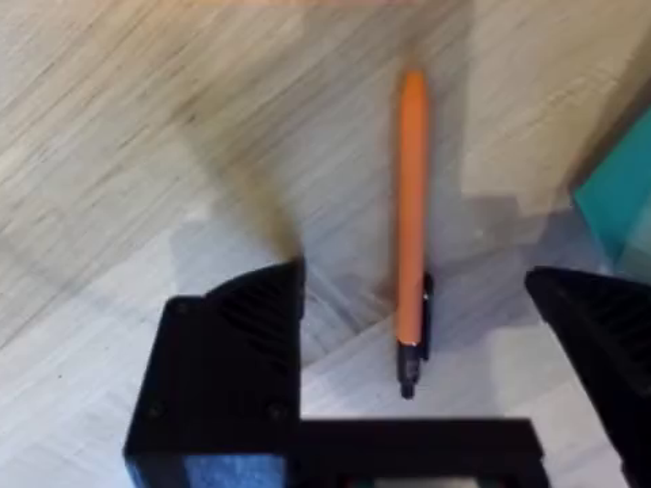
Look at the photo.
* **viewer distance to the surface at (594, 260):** 0.23 metres
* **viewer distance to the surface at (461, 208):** 0.21 metres
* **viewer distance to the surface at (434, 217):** 0.21 metres
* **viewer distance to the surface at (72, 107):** 0.17 metres
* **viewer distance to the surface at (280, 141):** 0.19 metres
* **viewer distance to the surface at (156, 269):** 0.20 metres
